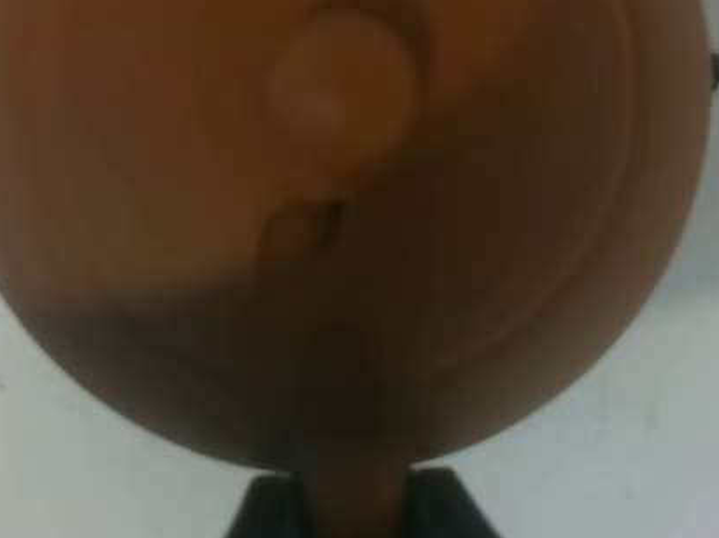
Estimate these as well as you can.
The distance from the camera to the point at <188, 521> is 0.201m.
The distance from the camera to the point at <118, 498> is 0.198m.
The distance from the camera to the point at <625, 330> is 0.186m.
The distance from the camera to the point at <128, 97> is 0.139m.
The distance from the camera to the point at <665, 297> is 0.193m.
The distance from the camera to the point at <213, 76> is 0.139m.
The point at <213, 76> and the point at <625, 330> sit about 0.088m from each other.
